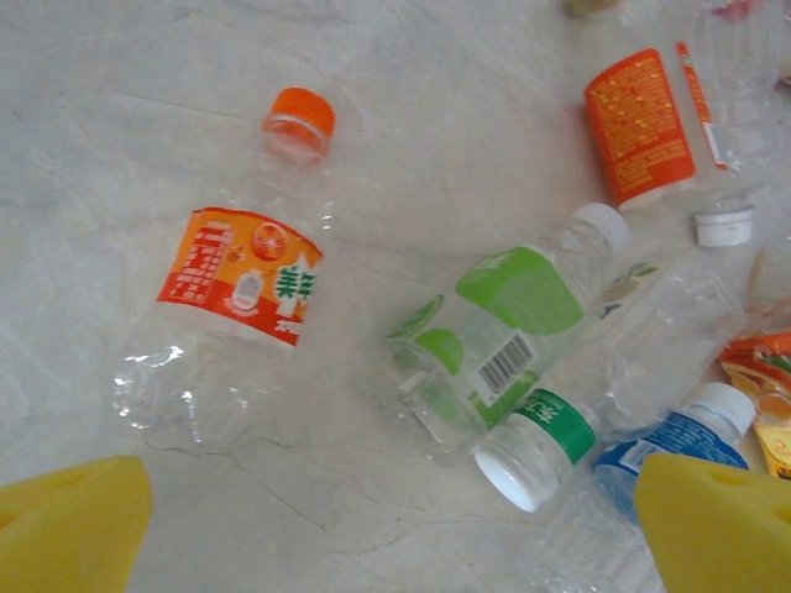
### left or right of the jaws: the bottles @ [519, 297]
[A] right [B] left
[A]

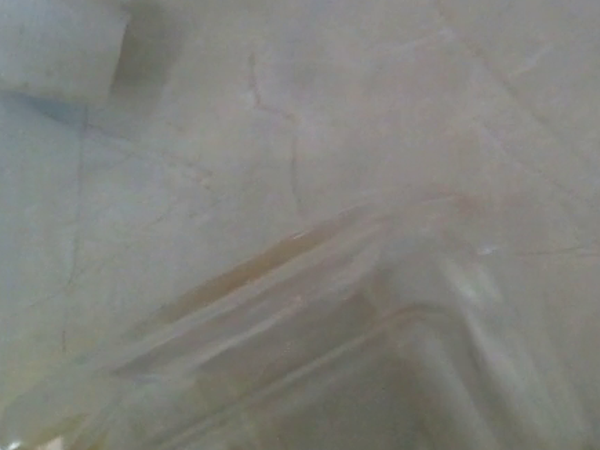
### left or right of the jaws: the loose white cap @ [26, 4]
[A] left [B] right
[A]

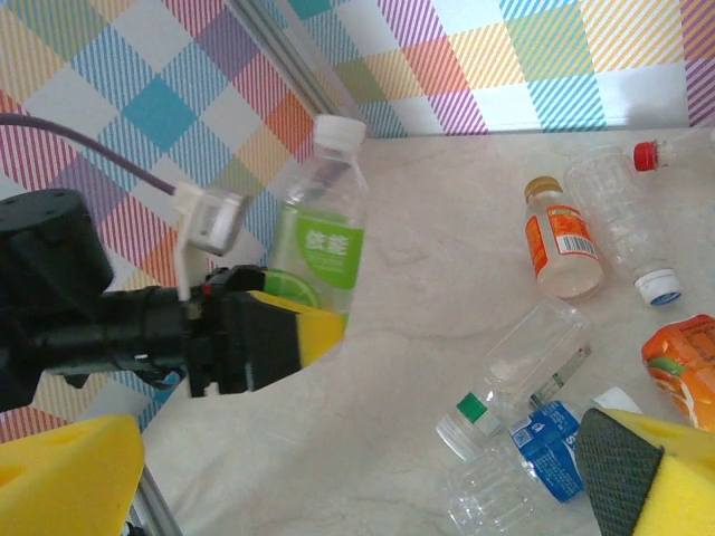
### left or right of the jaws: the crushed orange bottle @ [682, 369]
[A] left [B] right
[B]

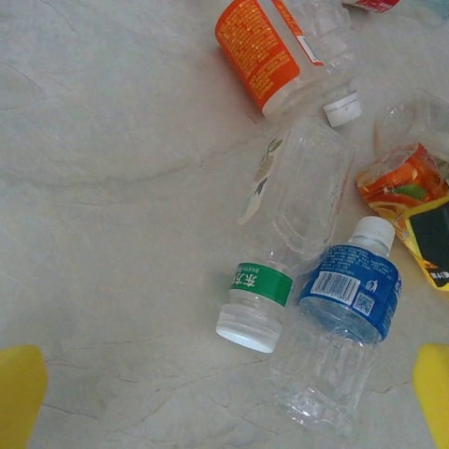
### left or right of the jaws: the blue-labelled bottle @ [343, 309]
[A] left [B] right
[B]

